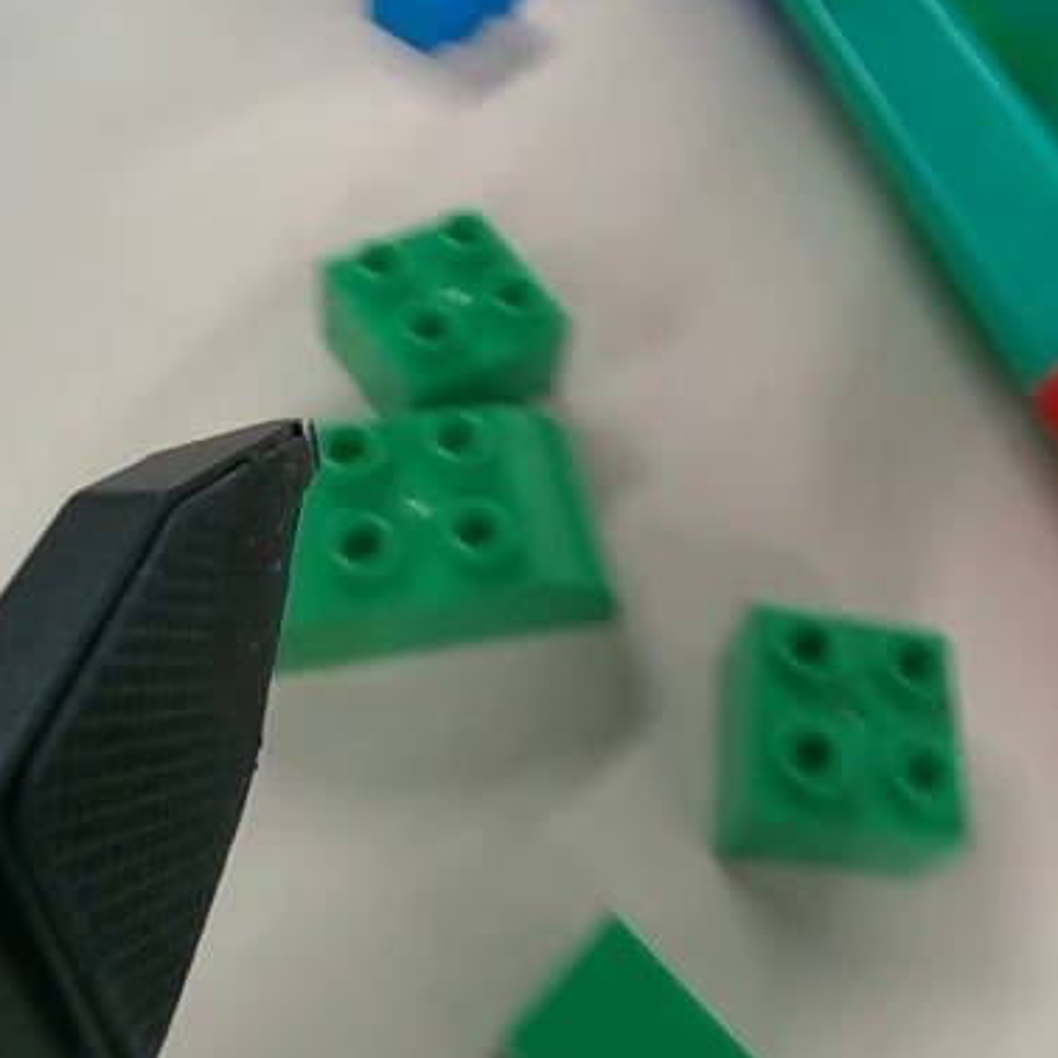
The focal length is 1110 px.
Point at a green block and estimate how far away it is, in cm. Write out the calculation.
Pixel: (840, 761)
Opposite edges: (839, 866), (848, 622)
Size in pixels = √((848 - 839)² + (866 - 622)²) = 244 px
Actual size ≈ 3.5 cm
Depth = focal length × actual size / size in pixels = 1110 × 3.5 / 244 = 15.9 cm
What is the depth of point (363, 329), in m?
0.189
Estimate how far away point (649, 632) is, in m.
0.185
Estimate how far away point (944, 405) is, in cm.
22.7
